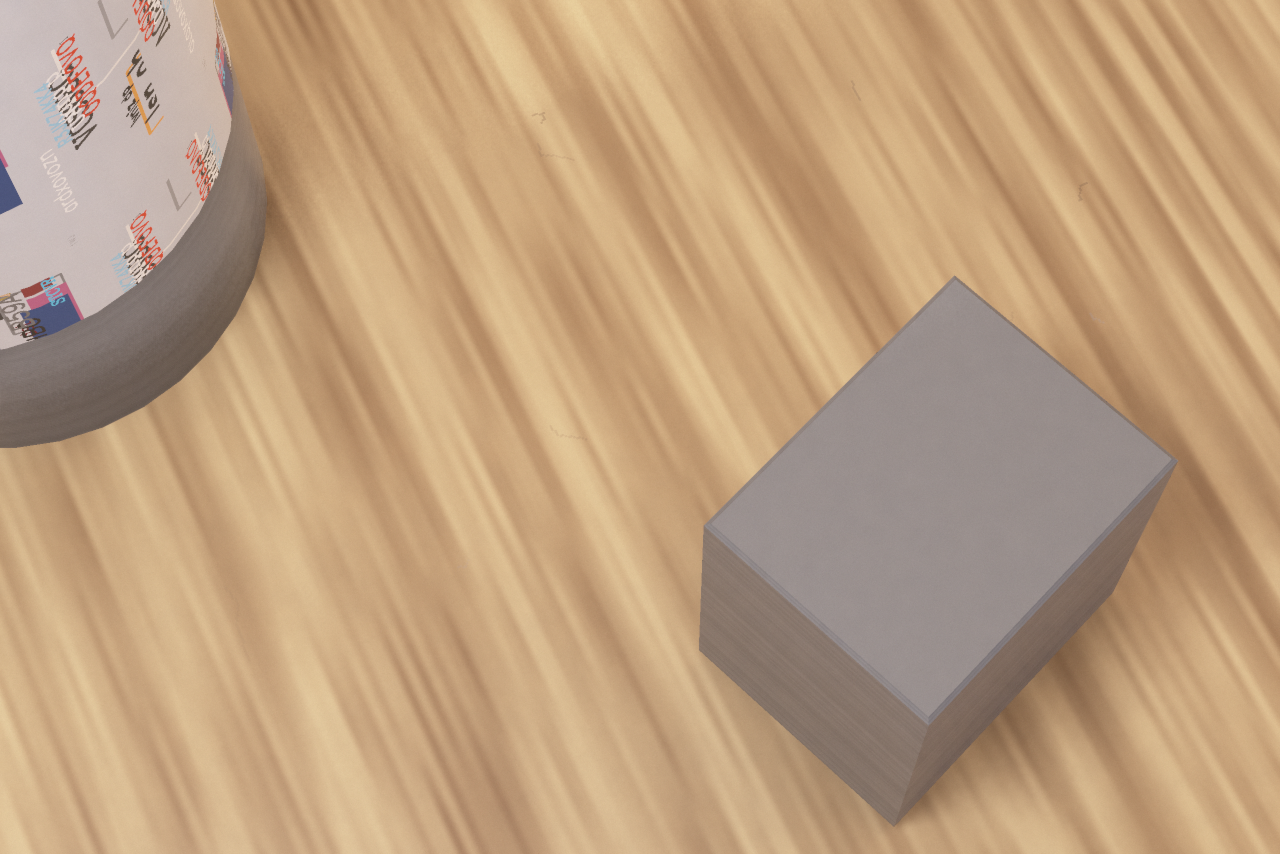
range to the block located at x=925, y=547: 38 centimetres.
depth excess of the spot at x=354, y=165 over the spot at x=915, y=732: 10 centimetres.
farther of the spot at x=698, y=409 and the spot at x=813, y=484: The spot at x=698, y=409.
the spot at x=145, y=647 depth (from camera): 44 centimetres.
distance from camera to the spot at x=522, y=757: 43 centimetres.
